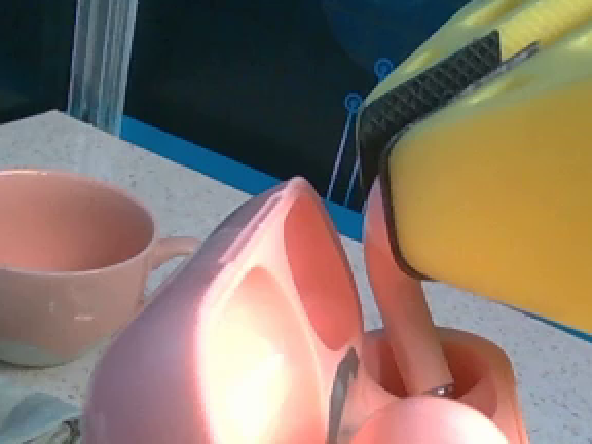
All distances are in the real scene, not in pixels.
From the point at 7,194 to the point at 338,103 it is 323 mm.
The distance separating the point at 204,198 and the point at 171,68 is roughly 166 mm.
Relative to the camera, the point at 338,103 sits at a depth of 722 mm.
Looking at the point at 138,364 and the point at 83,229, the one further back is the point at 83,229.
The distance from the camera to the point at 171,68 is 790 mm.
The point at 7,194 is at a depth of 488 mm.
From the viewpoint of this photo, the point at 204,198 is 689 mm away.
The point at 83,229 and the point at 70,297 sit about 91 mm from each other.
